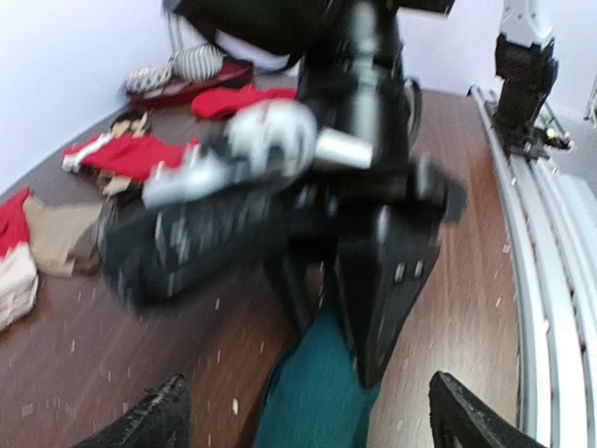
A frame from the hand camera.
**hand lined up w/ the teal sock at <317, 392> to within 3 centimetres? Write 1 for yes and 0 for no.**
1

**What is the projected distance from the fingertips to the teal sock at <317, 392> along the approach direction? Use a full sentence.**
The along-axis distance from the fingertips to the teal sock at <317, 392> works out to 14 millimetres.

